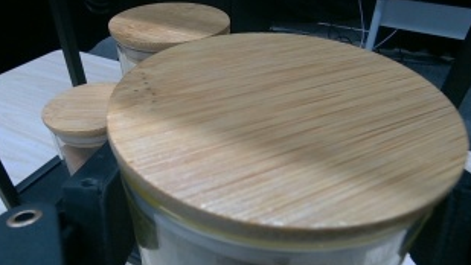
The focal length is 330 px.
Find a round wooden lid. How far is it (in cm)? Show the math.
Position in the image: (287, 139)
Opposite edges: (110, 140), (467, 140)
Size in the image = 467 − 110 = 357 px
Real size ≈ 6.7 cm
Distance = focal length × real size ÷ size in the image = 330 × 6.7 ÷ 357 = 6.2 cm
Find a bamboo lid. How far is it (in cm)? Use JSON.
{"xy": [73, 113], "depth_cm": 22.4}
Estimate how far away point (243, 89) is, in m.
0.075
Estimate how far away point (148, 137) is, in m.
0.061
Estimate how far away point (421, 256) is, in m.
0.076
